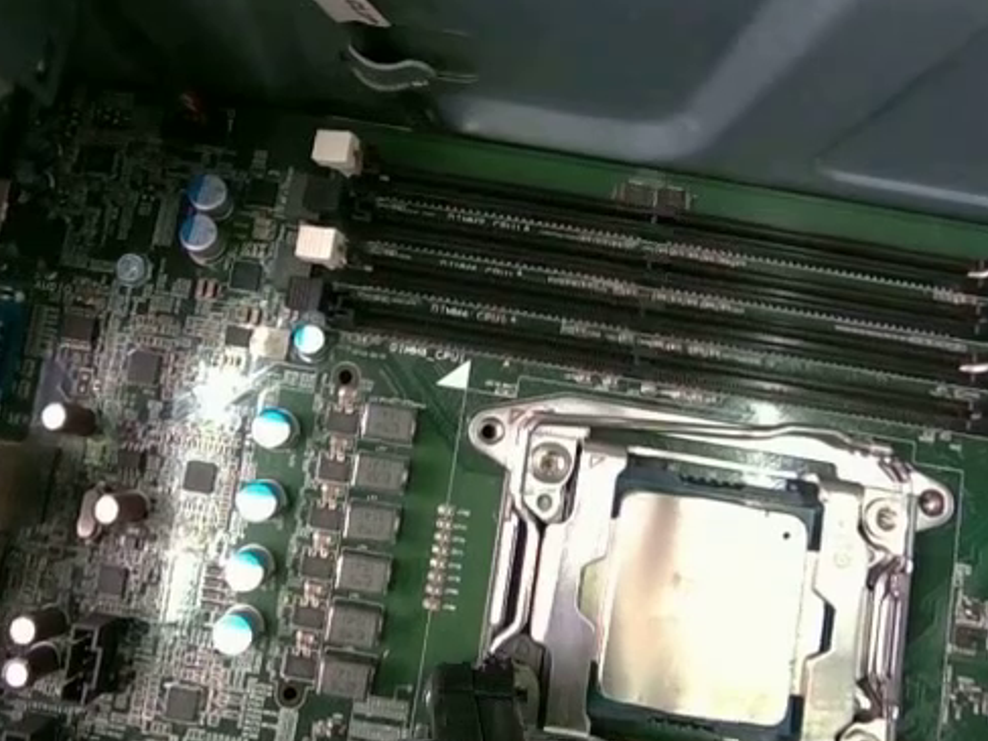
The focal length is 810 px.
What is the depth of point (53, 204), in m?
0.18
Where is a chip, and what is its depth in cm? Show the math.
Pixel: (362, 571)
Endpoints: (337, 572), (390, 572)
Size in pixels = 390 - 337 = 53 px
Physical size ~ 1.1 cm
Depth = focal length * physical size / size in pixels = 810 * 1.1 / 53 = 16.8 cm
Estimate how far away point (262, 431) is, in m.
0.16
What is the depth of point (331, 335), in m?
0.17
